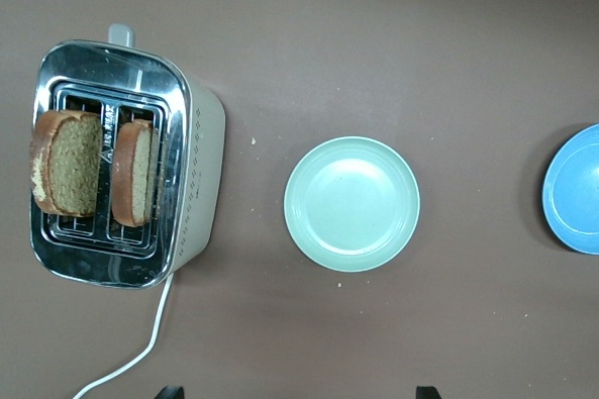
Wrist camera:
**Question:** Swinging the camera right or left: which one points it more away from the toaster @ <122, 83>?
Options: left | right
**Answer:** right

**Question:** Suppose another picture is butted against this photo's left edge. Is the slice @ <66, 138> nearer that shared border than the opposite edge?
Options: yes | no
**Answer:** yes

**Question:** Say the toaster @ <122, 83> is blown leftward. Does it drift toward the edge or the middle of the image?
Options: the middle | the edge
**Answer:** the edge

